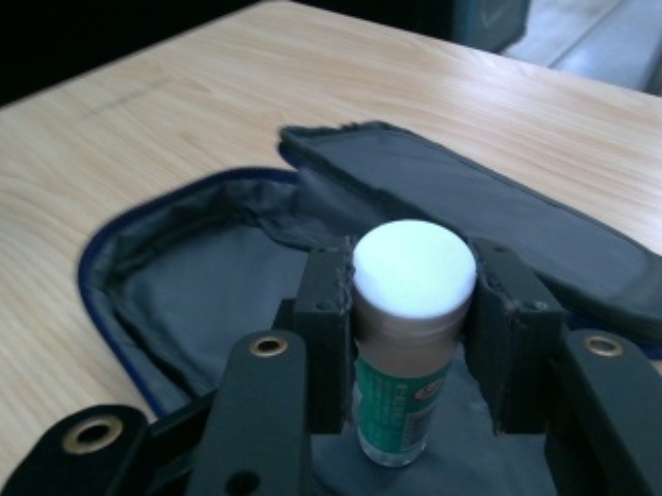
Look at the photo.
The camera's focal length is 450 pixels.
How far apart are the spot at (x=447, y=75) and the glue stick at (x=408, y=319) in real space, point to point? Use a full sentence. The segment joining the spot at (x=447, y=75) and the glue stick at (x=408, y=319) has a length of 342 millimeters.
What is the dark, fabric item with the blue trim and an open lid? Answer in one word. Case
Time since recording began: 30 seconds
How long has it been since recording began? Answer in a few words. 30 seconds
Is the glue stick at (x=408, y=319) nearer to the camera than the spot at (x=644, y=120), or the other way round? Use a full sentence. In the depth comparison of the spot at (x=644, y=120) and the glue stick at (x=408, y=319), the closer one is the glue stick at (x=408, y=319).
In this picture, how far from the camera is the spot at (x=83, y=191)? Use a full sentence. The camera is separated from the spot at (x=83, y=191) by 309 millimeters.
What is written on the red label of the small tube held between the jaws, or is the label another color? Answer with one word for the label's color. Green
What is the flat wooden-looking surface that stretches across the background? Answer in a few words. A table top
